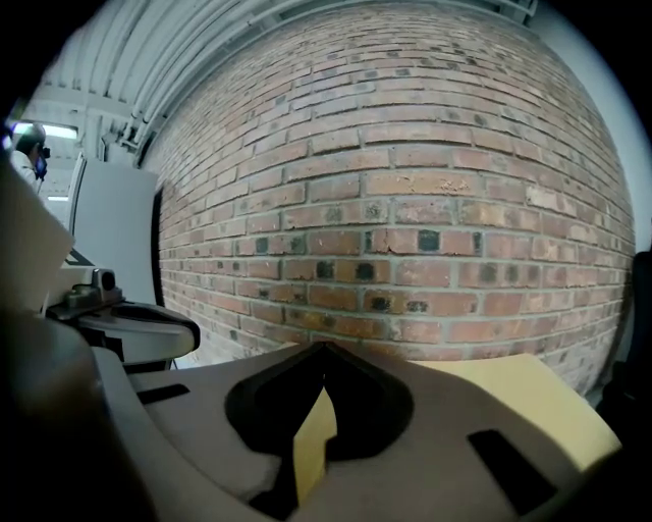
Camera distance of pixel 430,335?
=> Pixel 430,335 sits about 26.1 centimeters away.
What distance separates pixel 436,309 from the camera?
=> It's roughly 25.5 centimeters from the lens.
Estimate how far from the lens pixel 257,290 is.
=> Its depth is about 39.6 centimeters.
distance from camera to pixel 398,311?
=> The depth is 28.0 centimeters.
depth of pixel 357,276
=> It's 30.4 centimeters away.
